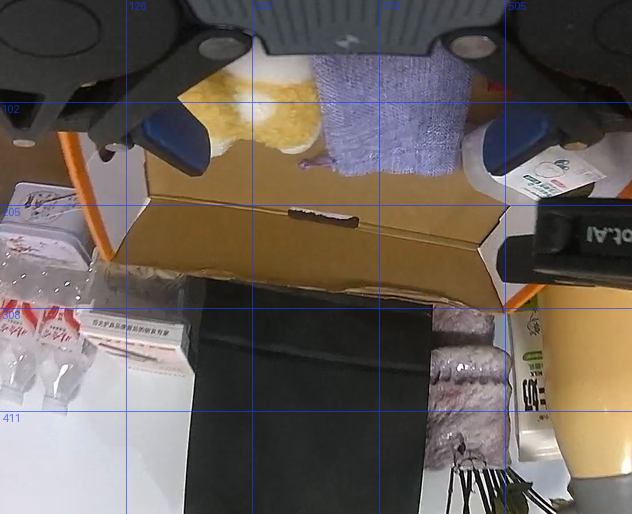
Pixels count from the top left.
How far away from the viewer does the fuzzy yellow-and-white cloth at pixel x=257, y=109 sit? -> Roughly 198 mm.
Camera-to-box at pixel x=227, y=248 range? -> Roughly 323 mm.
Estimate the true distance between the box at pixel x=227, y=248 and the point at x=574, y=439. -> Roughly 327 mm.
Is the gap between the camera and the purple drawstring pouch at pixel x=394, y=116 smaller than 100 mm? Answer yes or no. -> No.
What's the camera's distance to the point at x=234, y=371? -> Roughly 395 mm.
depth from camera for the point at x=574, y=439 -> Roughly 291 mm.
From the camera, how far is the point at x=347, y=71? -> Roughly 185 mm.
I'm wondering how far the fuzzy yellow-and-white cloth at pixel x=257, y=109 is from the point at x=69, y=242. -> Roughly 292 mm.
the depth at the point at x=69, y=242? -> Roughly 382 mm.
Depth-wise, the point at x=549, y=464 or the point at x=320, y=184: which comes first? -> The point at x=320, y=184.
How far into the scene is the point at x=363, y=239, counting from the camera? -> Roughly 353 mm.
